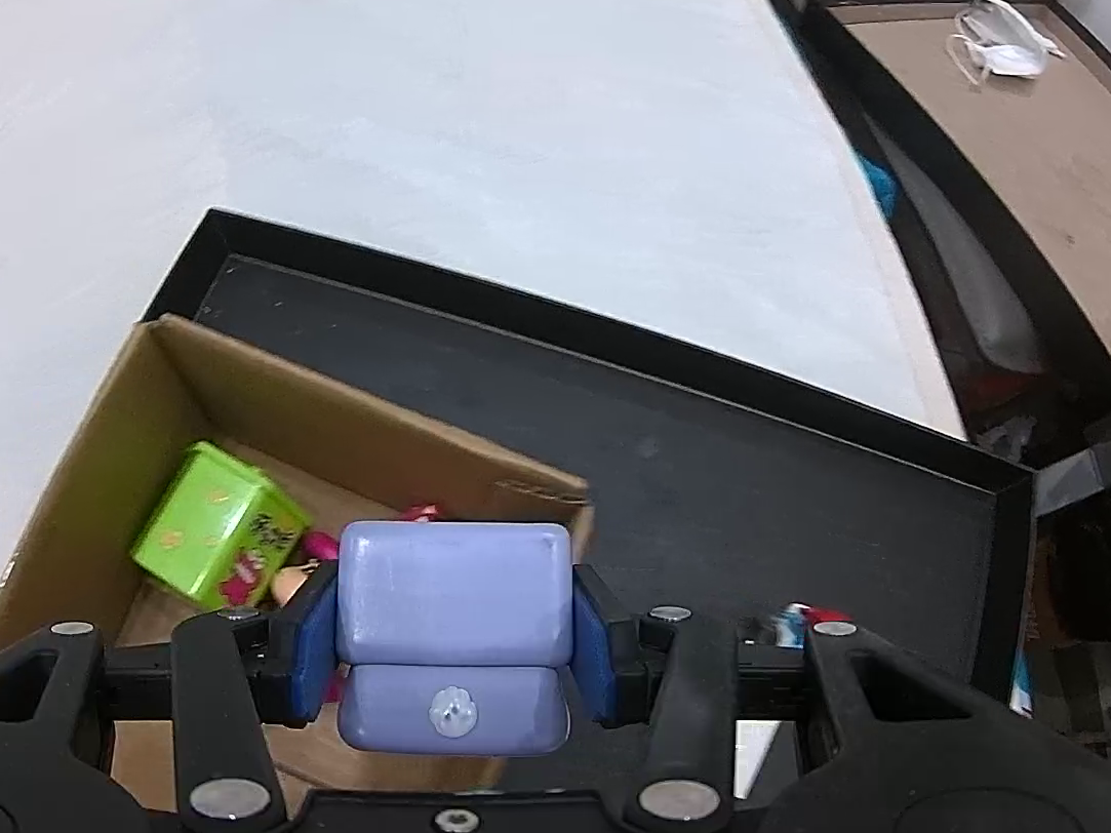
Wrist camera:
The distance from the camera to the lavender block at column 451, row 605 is 11.9 cm.
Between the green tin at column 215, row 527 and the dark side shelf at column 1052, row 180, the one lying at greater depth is the dark side shelf.
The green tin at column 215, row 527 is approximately 4.9 cm in width.
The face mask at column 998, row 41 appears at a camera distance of 48.8 cm.
